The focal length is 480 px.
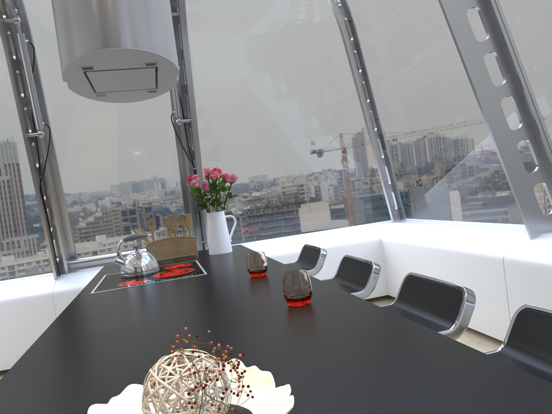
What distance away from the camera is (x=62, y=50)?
2274 mm

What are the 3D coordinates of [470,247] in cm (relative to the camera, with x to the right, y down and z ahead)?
(139, 29, 342)

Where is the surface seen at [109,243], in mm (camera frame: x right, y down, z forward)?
(-1604, 350, 4595)

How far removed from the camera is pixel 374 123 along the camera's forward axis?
16.1 ft

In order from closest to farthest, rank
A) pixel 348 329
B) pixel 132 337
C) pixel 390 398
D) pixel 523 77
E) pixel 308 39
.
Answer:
pixel 390 398
pixel 348 329
pixel 132 337
pixel 523 77
pixel 308 39

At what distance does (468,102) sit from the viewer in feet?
11.6

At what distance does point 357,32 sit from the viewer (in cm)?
458

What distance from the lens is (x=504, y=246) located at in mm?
3162

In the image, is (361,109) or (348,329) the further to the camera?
(361,109)

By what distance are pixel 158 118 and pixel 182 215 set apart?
1.38 metres

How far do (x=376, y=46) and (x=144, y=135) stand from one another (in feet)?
7.47

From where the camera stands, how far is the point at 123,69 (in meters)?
2.64

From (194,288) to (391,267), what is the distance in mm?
2953

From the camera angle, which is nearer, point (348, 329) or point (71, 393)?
point (71, 393)

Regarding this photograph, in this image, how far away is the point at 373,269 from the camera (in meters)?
2.11

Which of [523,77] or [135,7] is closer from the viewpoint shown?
[135,7]

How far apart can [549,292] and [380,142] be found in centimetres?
263

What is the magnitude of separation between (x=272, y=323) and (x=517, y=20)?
8.27 ft

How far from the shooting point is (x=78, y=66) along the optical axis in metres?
2.28

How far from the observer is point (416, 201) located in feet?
16.1

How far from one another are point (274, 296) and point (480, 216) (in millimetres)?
2884

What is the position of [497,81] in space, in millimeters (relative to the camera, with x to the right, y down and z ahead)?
(1477, -837, 3191)

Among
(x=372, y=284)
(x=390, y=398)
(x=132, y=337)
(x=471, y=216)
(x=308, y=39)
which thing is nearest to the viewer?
(x=390, y=398)
